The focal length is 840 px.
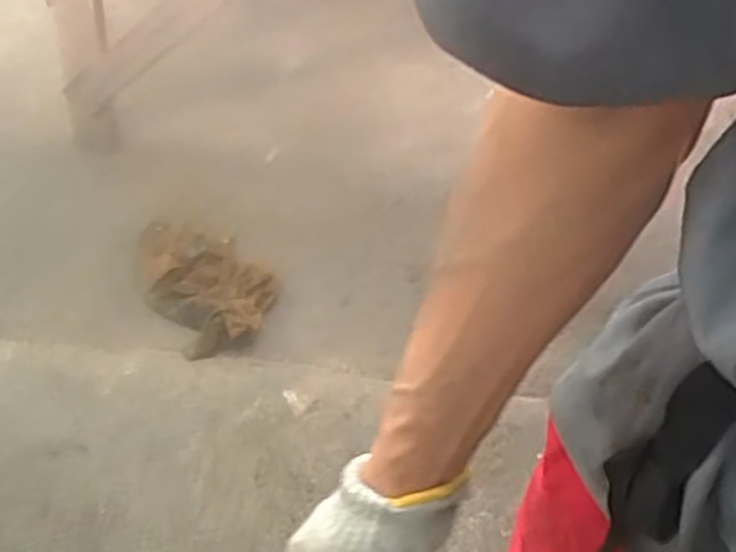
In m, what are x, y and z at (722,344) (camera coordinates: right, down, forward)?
(0.149, 0.030, 0.366)

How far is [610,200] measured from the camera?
0.419 meters

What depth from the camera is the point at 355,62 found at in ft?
6.565

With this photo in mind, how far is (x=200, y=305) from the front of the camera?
5.281 ft

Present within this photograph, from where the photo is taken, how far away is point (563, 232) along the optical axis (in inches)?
16.70

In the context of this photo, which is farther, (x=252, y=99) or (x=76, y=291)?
(x=252, y=99)

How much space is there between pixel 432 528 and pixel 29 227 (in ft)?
4.854

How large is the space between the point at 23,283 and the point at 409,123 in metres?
0.877

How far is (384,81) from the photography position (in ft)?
6.420

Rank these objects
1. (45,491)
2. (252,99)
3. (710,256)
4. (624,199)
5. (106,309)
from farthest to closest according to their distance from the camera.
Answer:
(252,99)
(106,309)
(45,491)
(624,199)
(710,256)

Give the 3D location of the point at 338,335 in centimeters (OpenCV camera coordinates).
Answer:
(-5.7, 11.4, 158.1)

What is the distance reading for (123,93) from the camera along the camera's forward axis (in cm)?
173.5

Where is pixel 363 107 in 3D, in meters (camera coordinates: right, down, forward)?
(-0.014, -0.361, 1.900)

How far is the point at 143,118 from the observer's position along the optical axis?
1779 mm

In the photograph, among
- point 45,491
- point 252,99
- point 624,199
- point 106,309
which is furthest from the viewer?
point 252,99

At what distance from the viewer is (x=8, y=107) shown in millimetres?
1869

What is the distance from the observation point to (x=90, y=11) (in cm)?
160.3

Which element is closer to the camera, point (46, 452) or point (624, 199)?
point (624, 199)

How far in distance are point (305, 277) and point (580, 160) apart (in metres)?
1.260

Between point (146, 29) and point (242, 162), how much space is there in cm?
32.0

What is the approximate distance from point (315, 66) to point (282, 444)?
0.924 metres

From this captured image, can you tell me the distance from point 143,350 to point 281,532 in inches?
17.56

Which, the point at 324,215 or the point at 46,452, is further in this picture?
the point at 324,215
